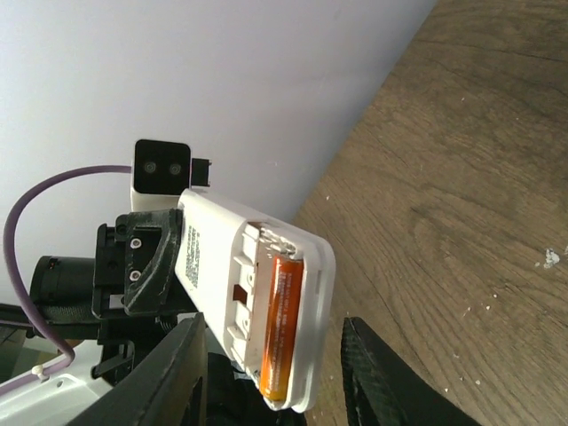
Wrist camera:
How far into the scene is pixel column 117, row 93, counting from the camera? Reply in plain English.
Roughly 50.1 cm from the viewpoint.
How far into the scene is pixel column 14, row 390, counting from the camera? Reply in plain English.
Roughly 33.2 cm from the viewpoint.
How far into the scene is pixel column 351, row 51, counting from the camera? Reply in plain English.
Roughly 55.4 cm from the viewpoint.
